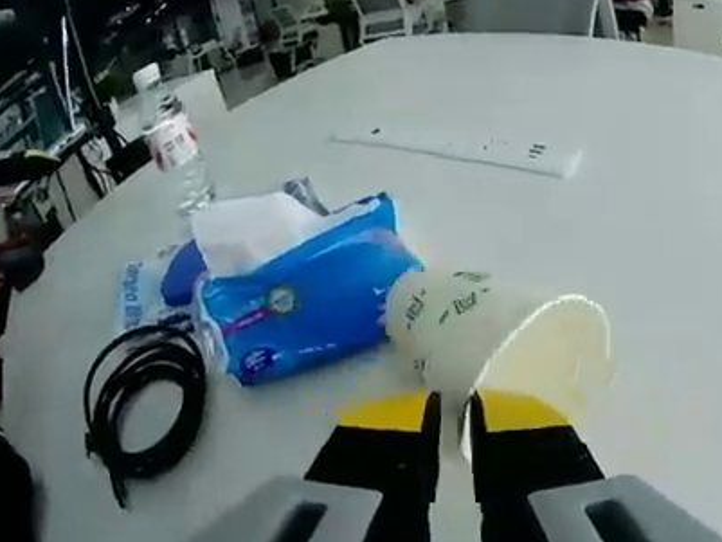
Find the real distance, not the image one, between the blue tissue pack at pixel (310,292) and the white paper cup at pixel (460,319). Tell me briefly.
About 10.9 centimeters.
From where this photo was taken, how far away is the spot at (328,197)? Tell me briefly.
Maybe 36.7 centimeters.
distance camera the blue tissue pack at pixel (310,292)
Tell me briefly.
I'd estimate 22.2 centimeters.
